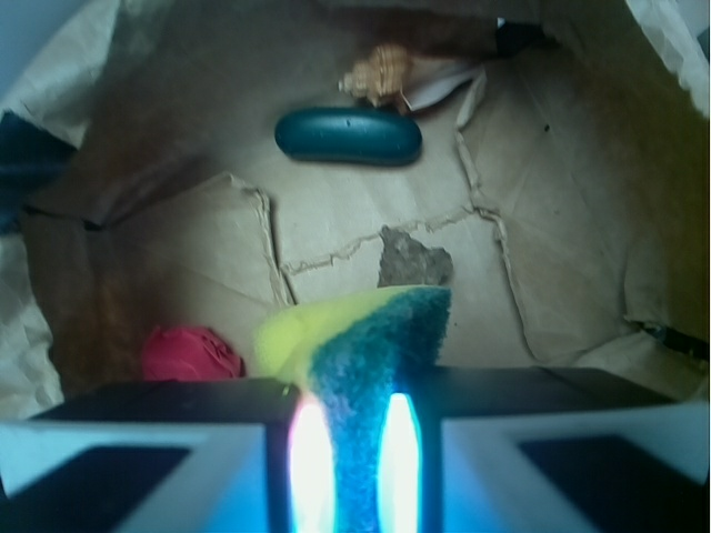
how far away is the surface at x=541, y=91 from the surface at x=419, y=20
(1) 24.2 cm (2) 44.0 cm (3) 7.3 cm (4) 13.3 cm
(3) 7.3 cm
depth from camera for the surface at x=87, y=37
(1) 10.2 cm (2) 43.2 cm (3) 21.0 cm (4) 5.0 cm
(1) 10.2 cm
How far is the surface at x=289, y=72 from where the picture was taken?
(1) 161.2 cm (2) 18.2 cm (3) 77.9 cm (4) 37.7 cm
(2) 18.2 cm
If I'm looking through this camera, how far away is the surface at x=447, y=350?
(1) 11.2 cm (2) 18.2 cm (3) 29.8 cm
(2) 18.2 cm
